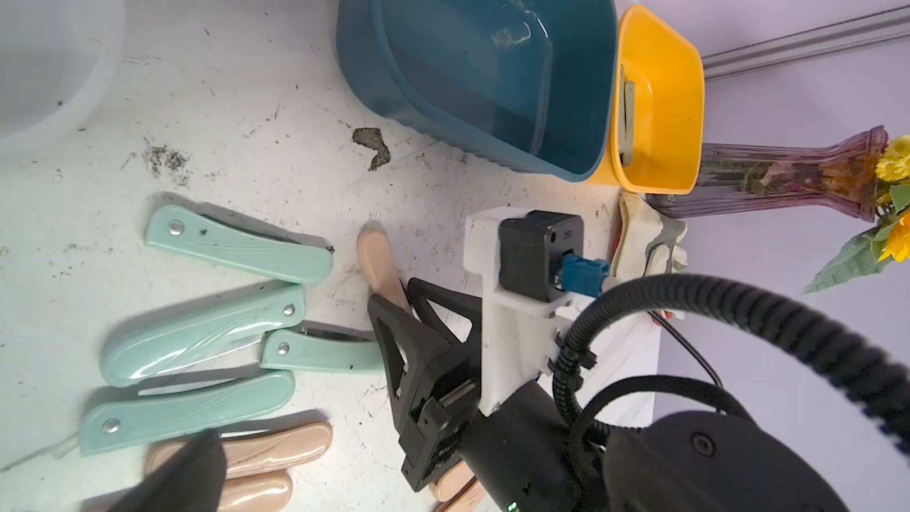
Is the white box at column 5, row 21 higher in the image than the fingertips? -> yes
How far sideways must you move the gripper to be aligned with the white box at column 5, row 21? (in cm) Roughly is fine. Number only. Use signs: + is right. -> -17
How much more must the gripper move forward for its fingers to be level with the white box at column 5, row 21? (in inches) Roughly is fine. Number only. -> 4
